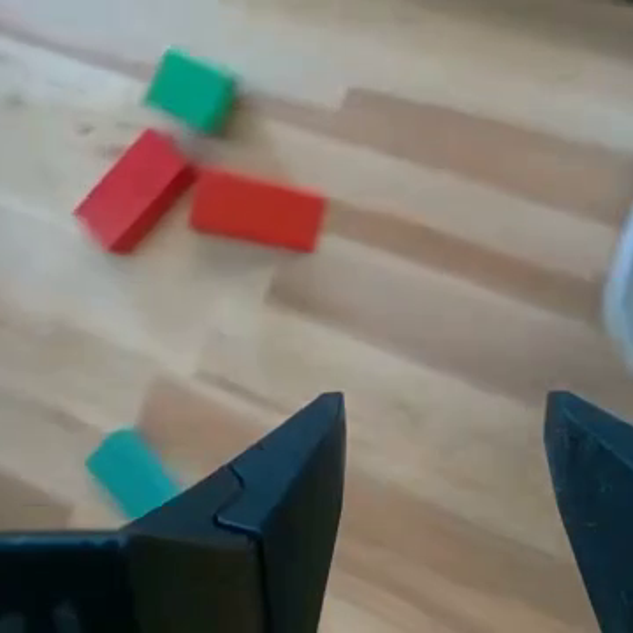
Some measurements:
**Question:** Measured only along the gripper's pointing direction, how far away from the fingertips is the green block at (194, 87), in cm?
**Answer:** About 19.9 centimeters, forward only.

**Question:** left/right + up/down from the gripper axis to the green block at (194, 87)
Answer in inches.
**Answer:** Move 4.3 inches left and 2.5 inches up.

